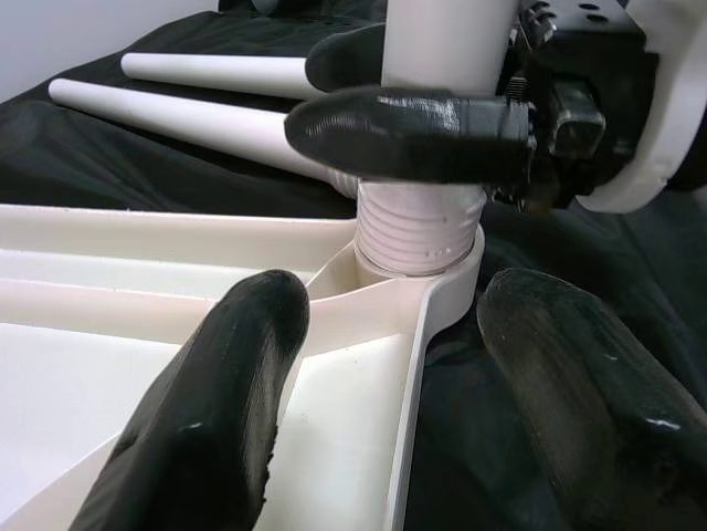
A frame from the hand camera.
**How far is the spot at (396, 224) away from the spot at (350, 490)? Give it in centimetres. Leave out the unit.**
9.6

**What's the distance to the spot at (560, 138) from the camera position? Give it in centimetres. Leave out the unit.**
12.1

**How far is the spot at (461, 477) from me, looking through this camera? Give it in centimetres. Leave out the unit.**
16.0

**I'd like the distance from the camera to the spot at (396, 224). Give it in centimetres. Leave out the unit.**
17.2

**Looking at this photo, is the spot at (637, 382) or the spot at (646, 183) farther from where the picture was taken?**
spot at (646, 183)

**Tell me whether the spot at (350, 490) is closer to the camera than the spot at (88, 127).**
yes

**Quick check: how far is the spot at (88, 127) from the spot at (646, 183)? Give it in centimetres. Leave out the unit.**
41.6

